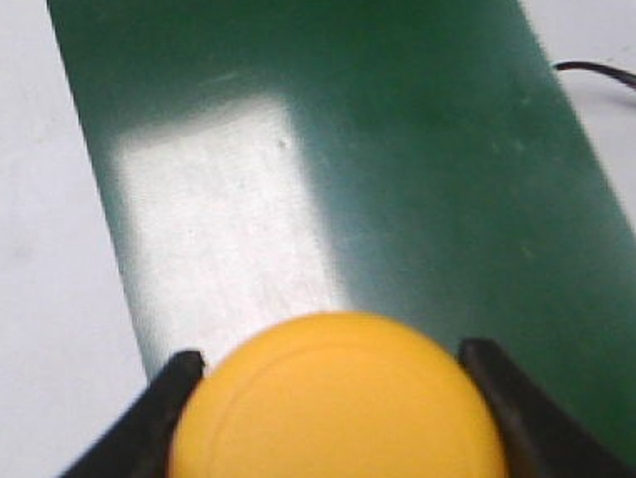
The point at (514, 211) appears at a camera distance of 24 cm.
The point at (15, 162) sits 34 cm from the camera.
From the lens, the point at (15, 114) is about 34 cm away.
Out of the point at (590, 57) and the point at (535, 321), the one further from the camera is the point at (590, 57).
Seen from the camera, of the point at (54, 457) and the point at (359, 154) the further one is the point at (54, 457).
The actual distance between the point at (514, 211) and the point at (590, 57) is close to 13 cm.
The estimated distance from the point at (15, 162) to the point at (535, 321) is 22 cm.
